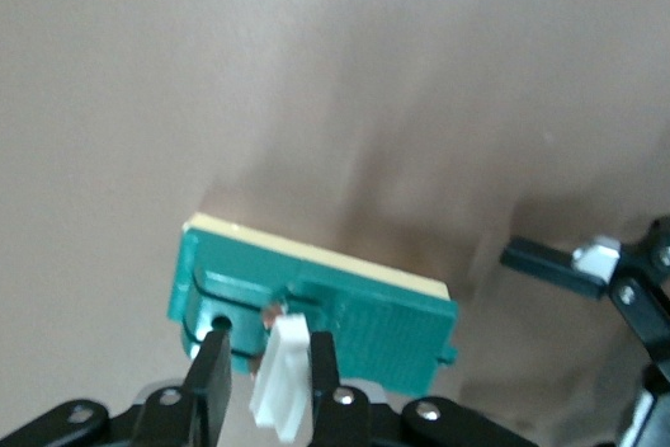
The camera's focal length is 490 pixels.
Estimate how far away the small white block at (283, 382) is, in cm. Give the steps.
Real size ≈ 3.8 cm
Endpoints: (271, 425), (304, 316)
Apparent size = sqrt((304 - 271)^2 + (425 - 316)^2) = 114 px
Distance = focal length * real size / apparent size = 490 * 3.8 / 114 = 16.3 cm
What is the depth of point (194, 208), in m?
0.224
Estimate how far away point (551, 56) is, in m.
0.187
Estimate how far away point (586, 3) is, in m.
0.180
